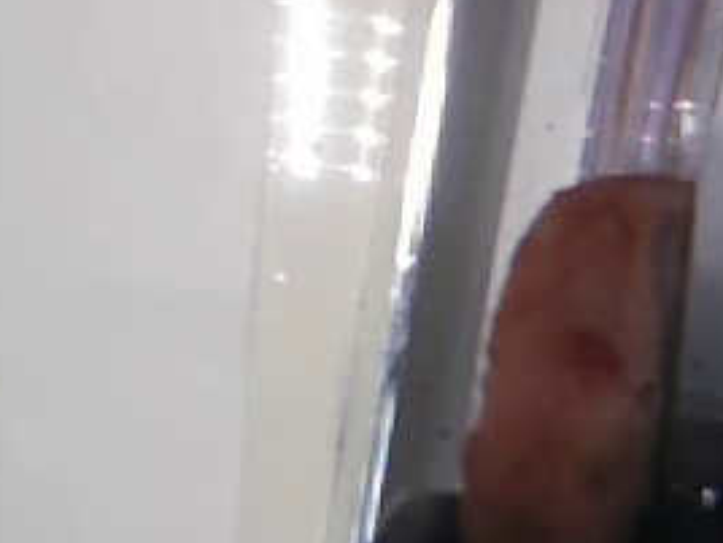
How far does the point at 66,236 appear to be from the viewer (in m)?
0.196

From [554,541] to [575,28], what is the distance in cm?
9.4

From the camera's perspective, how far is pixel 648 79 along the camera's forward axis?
176 mm

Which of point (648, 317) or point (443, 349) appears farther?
point (443, 349)

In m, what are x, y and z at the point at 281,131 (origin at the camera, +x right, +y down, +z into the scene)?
(-0.011, -0.019, 0.188)

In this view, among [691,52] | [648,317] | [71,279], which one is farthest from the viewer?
[71,279]

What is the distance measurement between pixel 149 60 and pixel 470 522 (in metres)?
0.104

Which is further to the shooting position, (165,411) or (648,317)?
(165,411)

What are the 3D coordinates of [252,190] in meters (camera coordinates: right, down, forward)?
(-0.015, -0.011, 0.190)

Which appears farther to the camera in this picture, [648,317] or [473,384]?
[473,384]

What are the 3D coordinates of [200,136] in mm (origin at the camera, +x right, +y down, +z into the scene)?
(-22, -19, 190)

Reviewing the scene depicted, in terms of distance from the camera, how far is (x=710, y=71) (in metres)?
0.174

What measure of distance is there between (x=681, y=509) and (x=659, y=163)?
7.8cm

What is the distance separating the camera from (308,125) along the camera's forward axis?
0.187m

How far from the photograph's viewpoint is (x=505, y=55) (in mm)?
180

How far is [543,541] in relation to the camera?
0.102m

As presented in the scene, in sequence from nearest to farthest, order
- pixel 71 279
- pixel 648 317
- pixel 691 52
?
pixel 648 317
pixel 691 52
pixel 71 279

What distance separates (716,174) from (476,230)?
0.113 ft

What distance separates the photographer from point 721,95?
175 mm

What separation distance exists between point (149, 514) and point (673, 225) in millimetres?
106

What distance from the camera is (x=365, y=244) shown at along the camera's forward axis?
18.8cm

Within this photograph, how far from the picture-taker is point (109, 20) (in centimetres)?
19.0

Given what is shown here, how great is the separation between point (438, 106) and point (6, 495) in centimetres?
8.7
